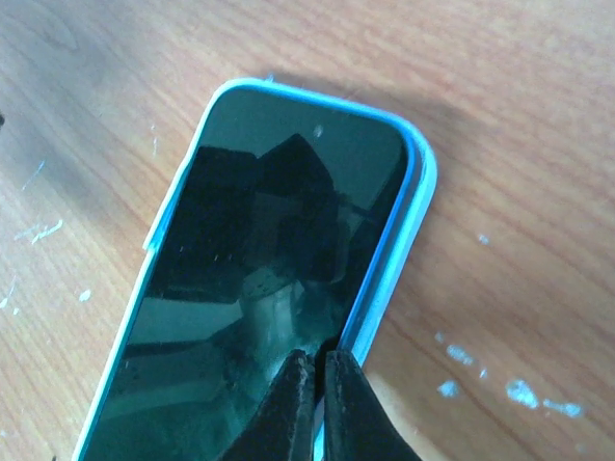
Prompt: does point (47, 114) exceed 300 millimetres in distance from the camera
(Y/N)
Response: N

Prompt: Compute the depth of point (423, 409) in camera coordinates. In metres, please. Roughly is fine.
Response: 0.10 metres

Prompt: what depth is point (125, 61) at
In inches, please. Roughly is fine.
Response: 6 inches

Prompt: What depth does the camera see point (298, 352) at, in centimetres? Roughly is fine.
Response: 9 centimetres

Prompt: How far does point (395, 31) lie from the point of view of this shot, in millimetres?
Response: 107 millimetres

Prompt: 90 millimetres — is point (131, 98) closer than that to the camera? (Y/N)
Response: N

